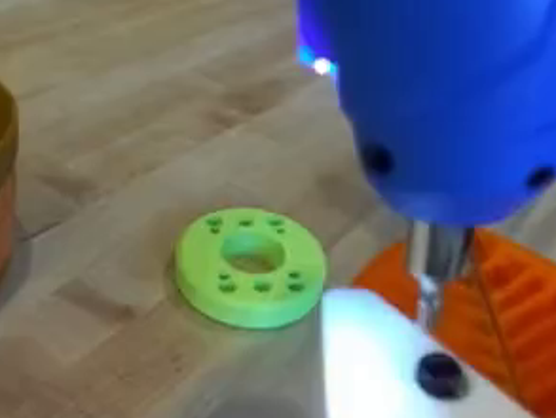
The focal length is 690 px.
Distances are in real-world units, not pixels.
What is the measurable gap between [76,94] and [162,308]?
25.1cm

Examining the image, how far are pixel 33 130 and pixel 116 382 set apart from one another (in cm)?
24.5

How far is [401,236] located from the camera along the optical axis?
47.9cm

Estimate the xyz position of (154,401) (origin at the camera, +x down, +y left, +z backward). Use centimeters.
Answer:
(9.4, 6.0, -33.9)

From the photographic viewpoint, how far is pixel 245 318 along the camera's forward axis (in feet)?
1.254

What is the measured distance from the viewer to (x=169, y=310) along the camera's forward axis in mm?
389

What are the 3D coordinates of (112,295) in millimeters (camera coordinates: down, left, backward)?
(49, 93, -391)

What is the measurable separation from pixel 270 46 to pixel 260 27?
49 millimetres

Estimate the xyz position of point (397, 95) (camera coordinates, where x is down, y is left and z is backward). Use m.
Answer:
(-0.017, -0.018, -0.102)

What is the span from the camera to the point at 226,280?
38.5 centimetres

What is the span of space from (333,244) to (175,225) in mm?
105

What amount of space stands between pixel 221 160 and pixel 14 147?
203 mm

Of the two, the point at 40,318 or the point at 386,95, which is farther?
the point at 40,318

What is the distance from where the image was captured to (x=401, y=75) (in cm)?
10.0

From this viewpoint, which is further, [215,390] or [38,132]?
[38,132]

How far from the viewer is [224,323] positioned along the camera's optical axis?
1.269 ft

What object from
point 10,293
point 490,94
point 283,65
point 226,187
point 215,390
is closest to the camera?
point 490,94

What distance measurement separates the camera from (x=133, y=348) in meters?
0.364

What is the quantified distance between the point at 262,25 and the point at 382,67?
0.668 meters

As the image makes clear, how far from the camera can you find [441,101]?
99mm

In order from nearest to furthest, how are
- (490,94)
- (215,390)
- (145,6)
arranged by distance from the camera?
(490,94)
(215,390)
(145,6)

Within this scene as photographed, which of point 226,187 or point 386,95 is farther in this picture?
point 226,187

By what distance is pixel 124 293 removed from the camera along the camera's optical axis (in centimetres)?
39.4
